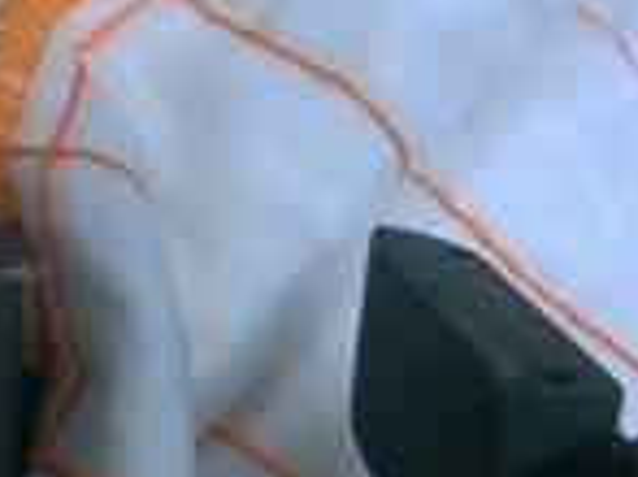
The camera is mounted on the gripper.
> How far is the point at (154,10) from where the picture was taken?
5.0 inches
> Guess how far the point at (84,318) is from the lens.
3.5 inches
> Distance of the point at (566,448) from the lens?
3.0 inches
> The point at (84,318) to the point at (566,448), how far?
1.7 inches
